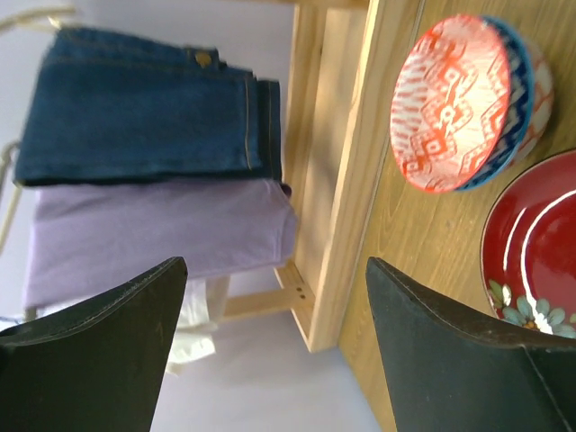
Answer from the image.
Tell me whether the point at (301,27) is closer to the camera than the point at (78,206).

no

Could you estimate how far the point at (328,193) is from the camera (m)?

I'd estimate 0.602 m.

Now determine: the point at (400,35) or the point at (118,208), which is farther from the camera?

The point at (118,208) lies farther out.

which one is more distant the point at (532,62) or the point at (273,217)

the point at (273,217)

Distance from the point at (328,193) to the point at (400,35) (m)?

About 0.289 m apart.

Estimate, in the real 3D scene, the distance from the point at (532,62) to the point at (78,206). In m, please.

Around 0.497 m, point to point.

